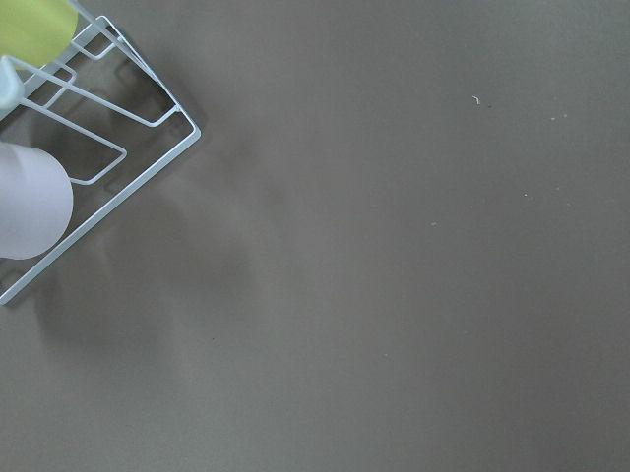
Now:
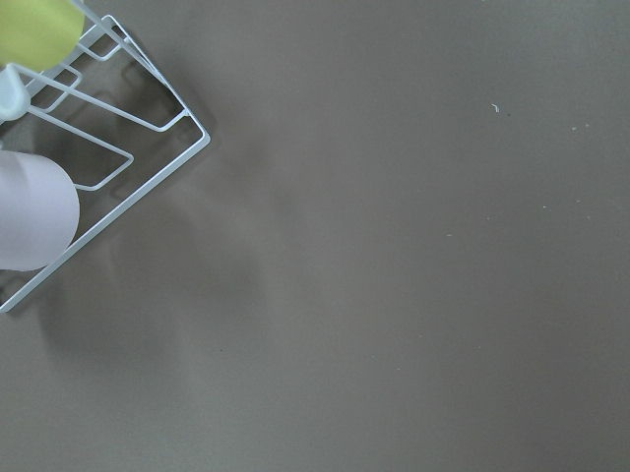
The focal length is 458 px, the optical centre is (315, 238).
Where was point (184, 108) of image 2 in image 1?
[175, 104]
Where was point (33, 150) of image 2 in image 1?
[30, 145]
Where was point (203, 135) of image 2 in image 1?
[194, 129]
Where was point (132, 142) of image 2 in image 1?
[125, 136]
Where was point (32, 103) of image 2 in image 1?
[30, 99]
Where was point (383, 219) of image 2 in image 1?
[369, 209]
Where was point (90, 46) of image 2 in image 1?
[84, 45]
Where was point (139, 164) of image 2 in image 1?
[132, 159]
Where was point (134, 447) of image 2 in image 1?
[129, 435]
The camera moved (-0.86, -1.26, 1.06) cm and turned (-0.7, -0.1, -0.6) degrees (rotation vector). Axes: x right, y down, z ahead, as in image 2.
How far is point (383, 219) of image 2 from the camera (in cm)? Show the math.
Match in image 1: (369, 209)
Lens distortion: small
With the camera's turn undone = (369, 209) rotated by (0.7, 0.1, 0.6) degrees = (370, 204)
Parallax in y = 204 - 219 = -15 px
Pixels from centre = 204 - 238 = -34 px
Depth = (focal length × move down - pixels from centre × move ahead) / parallax = (458 × (-1.26) - (-34) × 1.06) / (-15) = (-577.08 - (-36.04)) / (-15) = -541.04 / (-15) = 36.1 cm
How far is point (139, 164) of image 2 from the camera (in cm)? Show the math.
Match in image 1: (132, 159)
Lens distortion: small
With the camera's turn undone = (132, 159) rotated by (0.7, 0.1, 0.6) degrees = (133, 151)
Parallax in y = 151 - 164 = -13 px
Pixels from centre = 151 - 238 = -87 px
Depth = (focal length × move down - pixels from centre × move ahead) / parallax = (458 × (-1.26) - (-87) × 1.06) / (-13) = (-577.08 - (-92.22)) / (-13) = -484.86 / (-13) = 37.3 cm
